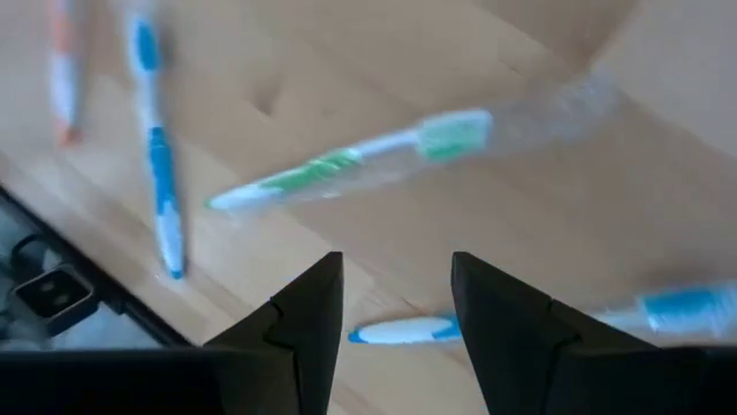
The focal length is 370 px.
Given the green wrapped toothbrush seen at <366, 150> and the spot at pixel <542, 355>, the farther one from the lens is the green wrapped toothbrush seen at <366, 150>.
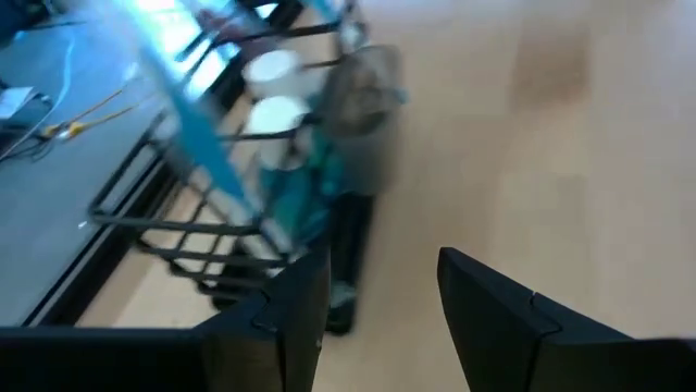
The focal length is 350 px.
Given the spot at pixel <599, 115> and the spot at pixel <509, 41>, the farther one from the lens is the spot at pixel <509, 41>.
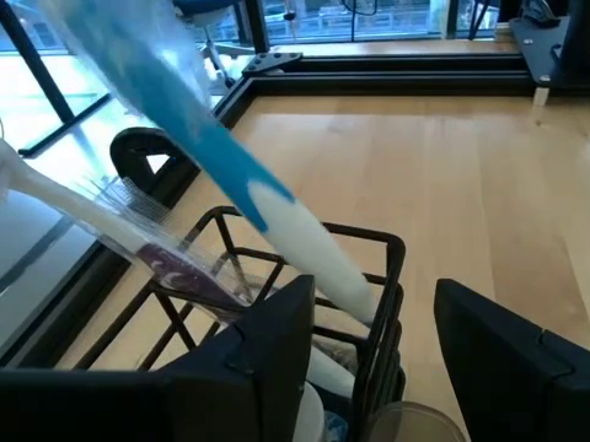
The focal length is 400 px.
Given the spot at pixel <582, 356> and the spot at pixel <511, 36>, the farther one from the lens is the spot at pixel <511, 36>.
